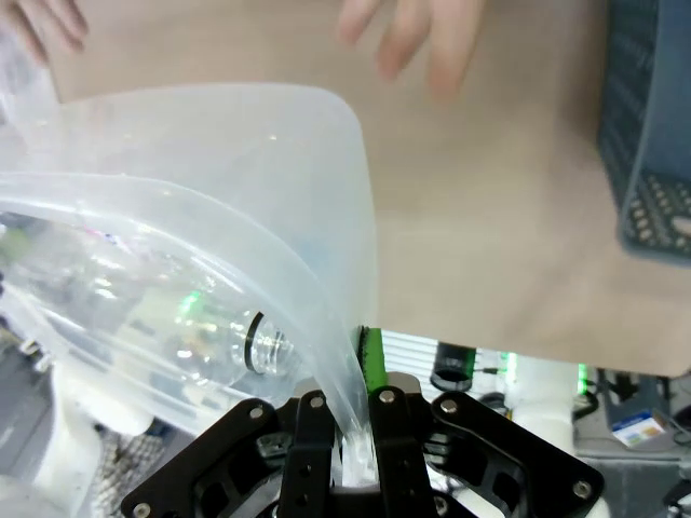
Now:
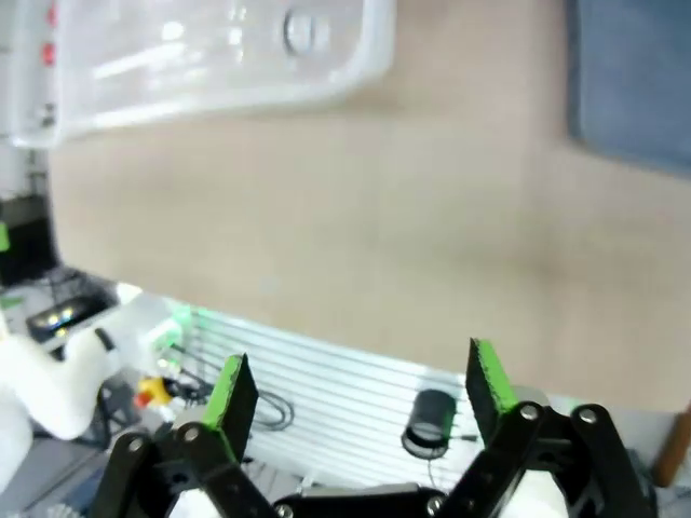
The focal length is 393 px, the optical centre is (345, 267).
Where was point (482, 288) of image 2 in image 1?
[498, 287]
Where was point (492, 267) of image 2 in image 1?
[509, 271]
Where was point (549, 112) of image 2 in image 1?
[579, 131]
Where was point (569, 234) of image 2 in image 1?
[587, 246]
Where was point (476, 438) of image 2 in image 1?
[496, 371]
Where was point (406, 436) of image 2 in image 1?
[434, 377]
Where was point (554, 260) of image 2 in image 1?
[570, 267]
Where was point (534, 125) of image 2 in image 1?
[561, 144]
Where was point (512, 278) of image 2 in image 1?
[528, 280]
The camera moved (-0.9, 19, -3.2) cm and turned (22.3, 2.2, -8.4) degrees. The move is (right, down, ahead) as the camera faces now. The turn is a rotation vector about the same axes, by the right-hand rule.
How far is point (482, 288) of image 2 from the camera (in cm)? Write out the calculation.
Match in image 1: (498, 287)
Lens distortion: too large to triangulate
Depth by eye ≈ 43.0 cm
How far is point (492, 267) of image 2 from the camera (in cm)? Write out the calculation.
Match in image 1: (509, 271)
Lens distortion: too large to triangulate
Depth by eye ≈ 41.8 cm
